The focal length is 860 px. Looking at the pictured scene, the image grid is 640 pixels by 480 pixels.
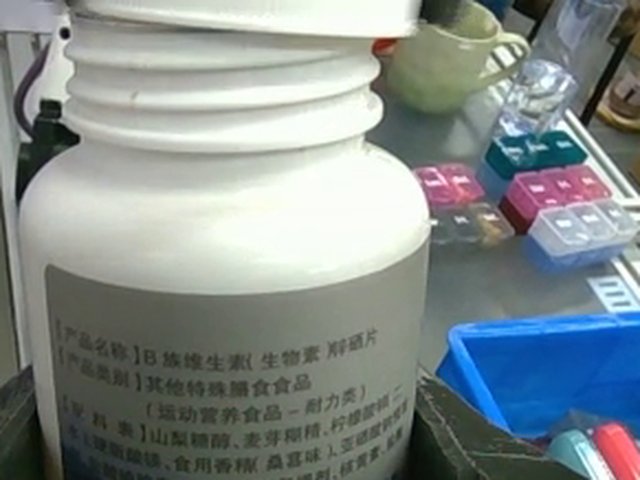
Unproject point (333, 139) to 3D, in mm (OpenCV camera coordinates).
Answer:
(1, -11, 93)

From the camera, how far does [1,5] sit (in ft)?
2.465

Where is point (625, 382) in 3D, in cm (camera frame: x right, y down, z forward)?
(21.6, 10.1, 63.4)

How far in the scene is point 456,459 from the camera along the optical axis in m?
0.101

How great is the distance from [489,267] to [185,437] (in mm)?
645

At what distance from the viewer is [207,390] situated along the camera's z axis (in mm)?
89

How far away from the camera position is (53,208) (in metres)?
0.091

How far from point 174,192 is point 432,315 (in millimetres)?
582

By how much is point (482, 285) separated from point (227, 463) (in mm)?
623

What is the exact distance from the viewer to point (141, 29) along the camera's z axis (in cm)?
8.5

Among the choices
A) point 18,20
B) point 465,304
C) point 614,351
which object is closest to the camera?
point 614,351

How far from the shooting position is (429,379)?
130 mm

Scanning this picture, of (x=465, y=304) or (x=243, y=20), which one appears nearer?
(x=243, y=20)

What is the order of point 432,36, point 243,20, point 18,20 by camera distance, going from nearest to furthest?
1. point 243,20
2. point 18,20
3. point 432,36

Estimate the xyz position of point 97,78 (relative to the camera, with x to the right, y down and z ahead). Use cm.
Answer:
(-2.3, -1.7, 8.9)

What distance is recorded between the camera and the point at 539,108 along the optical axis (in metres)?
0.848

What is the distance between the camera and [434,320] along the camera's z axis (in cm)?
65.6

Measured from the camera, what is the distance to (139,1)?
0.083 meters

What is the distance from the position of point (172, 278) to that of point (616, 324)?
54.3 centimetres

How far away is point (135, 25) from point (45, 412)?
0.159 ft

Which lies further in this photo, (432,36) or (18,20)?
(432,36)

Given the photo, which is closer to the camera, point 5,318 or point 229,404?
point 229,404

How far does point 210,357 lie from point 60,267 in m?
0.019
